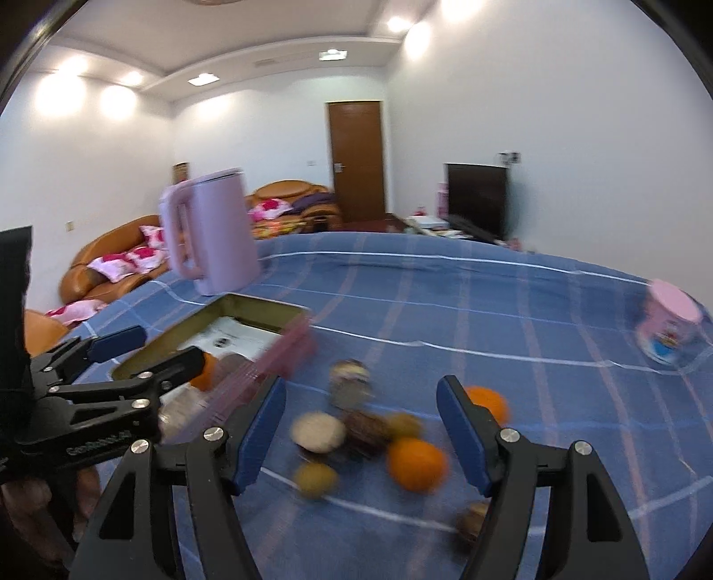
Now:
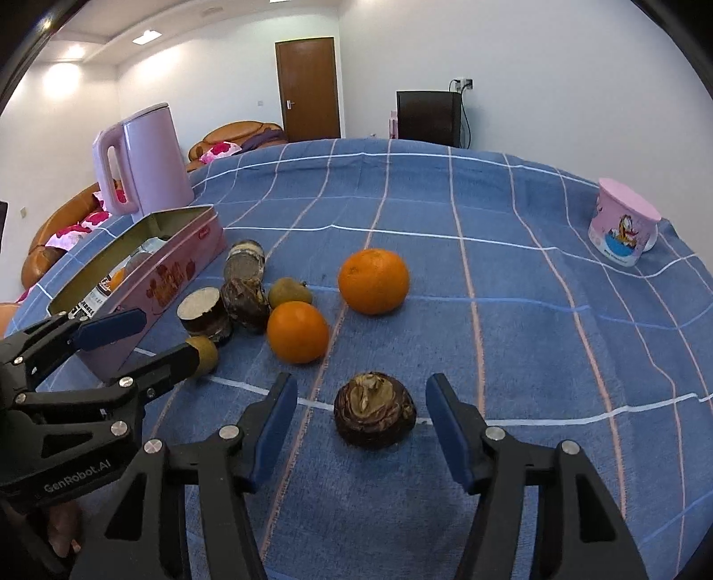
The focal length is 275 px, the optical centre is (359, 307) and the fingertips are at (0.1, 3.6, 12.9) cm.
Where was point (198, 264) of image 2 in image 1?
[290, 367]
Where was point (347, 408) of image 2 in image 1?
[464, 529]
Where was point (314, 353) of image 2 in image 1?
[434, 485]
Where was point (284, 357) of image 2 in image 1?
[406, 487]
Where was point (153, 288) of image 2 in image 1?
[251, 395]
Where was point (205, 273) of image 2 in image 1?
[300, 380]
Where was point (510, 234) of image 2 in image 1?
[574, 350]
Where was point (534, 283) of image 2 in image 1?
[595, 403]
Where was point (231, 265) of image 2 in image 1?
[342, 389]
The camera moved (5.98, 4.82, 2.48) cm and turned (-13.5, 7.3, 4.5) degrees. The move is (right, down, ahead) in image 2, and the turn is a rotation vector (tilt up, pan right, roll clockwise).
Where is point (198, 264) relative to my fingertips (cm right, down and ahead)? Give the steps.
Same point in image 1: (290, 367)
Lens distortion: too large to triangulate
Depth by eye ≈ 23.1 cm
Right of the camera ≈ -15.7 cm
Down from the camera ≈ -4.1 cm
From the fingertips = (right, down, depth) - fingertips = (-15.7, -4.1, 23.1) - (0.1, 3.6, 12.9) = (-15.8, -7.7, 10.2) cm
Would the fingertips close on that exact spot? no
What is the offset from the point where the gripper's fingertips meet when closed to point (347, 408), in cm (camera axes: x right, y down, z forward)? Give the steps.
Same point in image 1: (464, 529)
Lens distortion: too large to triangulate
Depth by eye ≈ 11.4 cm
Right of the camera ≈ -0.5 cm
Down from the camera ≈ 4.4 cm
From the fingertips = (right, down, depth) - fingertips = (-0.5, 4.4, 11.4) - (0.1, 3.6, 12.9) = (-0.6, 0.8, -1.5) cm
Would the fingertips close on that exact spot? yes
